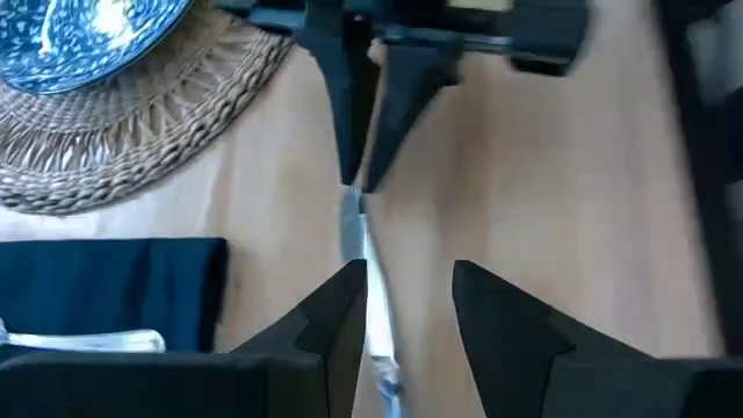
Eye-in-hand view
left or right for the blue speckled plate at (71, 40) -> left
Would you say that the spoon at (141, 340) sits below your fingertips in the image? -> yes
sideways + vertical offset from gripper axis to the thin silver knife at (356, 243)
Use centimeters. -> left: 2.0 cm; down: 3.7 cm
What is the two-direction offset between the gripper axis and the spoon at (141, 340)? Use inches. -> left: 5.8 in; down: 3.5 in
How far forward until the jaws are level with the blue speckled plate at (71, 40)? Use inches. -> approx. 10.1 in
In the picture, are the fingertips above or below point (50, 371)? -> above
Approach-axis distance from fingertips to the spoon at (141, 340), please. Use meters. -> approx. 0.083 m
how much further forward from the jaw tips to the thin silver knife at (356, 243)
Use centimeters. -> approx. 10.6 cm
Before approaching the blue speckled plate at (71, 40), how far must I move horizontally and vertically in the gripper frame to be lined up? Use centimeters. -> left: 27.3 cm; up: 8.6 cm
